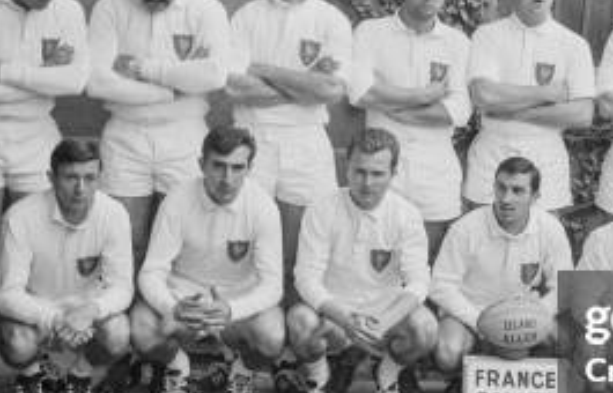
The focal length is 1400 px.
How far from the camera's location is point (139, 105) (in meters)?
5.94

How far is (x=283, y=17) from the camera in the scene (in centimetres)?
618

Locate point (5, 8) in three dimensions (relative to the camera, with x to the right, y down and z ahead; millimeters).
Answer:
(-1227, -773, 5854)

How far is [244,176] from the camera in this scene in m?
5.75

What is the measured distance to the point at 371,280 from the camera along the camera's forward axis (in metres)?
5.88

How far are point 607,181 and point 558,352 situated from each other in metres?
0.96

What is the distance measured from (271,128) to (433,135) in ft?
2.33

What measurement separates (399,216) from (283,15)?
1.07m

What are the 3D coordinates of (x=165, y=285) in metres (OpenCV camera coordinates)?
(-0.57, 0.36, 5.75)

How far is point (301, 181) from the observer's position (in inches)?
242

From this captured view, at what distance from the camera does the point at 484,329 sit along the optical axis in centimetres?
556

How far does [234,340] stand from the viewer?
18.9 feet

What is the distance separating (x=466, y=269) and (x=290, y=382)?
888 mm

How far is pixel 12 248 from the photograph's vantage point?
5.65 metres

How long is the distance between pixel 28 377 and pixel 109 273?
51 cm

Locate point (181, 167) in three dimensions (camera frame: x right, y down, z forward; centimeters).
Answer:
(-53, -12, 603)

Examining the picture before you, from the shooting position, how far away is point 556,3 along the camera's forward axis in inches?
294

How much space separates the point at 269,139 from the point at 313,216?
473 mm
